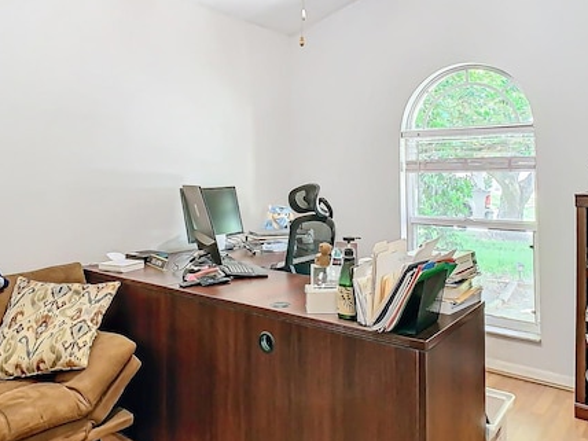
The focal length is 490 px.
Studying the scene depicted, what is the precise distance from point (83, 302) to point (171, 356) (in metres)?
0.48

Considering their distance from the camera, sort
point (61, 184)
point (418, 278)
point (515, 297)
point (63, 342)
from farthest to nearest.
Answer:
point (515, 297) → point (61, 184) → point (63, 342) → point (418, 278)

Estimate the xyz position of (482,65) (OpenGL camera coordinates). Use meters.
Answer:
(1.29, 1.06, -3.30)

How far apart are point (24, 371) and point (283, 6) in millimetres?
2956

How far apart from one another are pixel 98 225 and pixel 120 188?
26 centimetres

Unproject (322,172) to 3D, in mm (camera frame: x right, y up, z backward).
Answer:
(239, 413, -4170)

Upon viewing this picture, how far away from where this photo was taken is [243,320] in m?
2.04

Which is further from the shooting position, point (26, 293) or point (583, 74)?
point (583, 74)

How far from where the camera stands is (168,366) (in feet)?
7.84

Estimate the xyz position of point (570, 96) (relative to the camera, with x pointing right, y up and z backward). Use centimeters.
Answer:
(170, 76, -297)

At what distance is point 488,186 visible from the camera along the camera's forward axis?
3464mm

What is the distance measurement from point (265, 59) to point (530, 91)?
206 cm

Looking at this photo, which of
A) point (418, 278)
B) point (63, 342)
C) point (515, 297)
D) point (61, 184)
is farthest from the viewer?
point (515, 297)

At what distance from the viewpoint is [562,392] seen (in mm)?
3091

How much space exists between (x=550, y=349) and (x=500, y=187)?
1.09m

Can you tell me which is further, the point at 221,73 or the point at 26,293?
the point at 221,73

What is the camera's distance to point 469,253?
2.00 metres

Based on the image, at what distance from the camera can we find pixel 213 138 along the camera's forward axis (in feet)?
12.0

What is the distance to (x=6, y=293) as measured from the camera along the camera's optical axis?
2408mm

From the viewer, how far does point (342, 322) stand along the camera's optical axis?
5.76 ft

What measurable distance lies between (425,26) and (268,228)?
1915 millimetres

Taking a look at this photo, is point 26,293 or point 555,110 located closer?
point 26,293

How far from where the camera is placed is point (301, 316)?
6.06 feet
